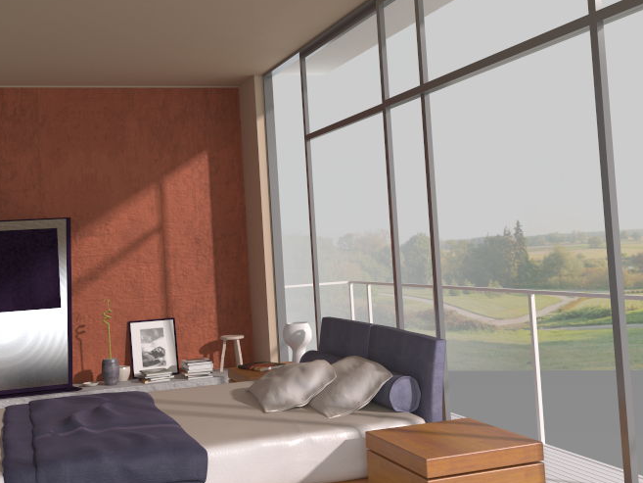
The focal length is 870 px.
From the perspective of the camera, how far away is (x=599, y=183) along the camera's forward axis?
77.3 ft

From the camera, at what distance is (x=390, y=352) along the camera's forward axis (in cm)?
504

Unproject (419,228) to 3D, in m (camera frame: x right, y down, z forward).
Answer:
(2.81, -0.37, 25.15)

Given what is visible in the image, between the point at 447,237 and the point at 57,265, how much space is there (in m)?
18.0

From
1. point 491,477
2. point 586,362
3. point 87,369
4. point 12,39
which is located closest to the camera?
point 491,477

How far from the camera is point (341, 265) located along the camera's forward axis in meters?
25.9

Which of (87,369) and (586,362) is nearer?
(87,369)

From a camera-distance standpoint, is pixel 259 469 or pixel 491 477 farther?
pixel 259 469

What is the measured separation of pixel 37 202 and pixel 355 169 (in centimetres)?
1799

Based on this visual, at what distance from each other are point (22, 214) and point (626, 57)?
19.2 m

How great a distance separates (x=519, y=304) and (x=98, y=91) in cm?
1788

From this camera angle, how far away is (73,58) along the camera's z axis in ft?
23.6

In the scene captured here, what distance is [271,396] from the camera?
494 cm

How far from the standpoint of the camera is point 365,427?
433cm

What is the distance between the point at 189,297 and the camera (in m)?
8.73

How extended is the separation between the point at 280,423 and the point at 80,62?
4.25 meters

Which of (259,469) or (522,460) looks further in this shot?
(259,469)

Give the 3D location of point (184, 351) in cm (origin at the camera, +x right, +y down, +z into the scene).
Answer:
(-137, 110, 870)

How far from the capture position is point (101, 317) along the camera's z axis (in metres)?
8.42

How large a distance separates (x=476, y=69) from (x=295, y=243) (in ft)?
71.1

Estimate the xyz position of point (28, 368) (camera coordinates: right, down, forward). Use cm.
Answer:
(-262, 114, 772)

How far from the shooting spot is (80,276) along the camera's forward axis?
8.36 meters

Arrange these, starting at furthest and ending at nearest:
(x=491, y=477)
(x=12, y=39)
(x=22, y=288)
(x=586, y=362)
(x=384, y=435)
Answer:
1. (x=586, y=362)
2. (x=22, y=288)
3. (x=12, y=39)
4. (x=384, y=435)
5. (x=491, y=477)
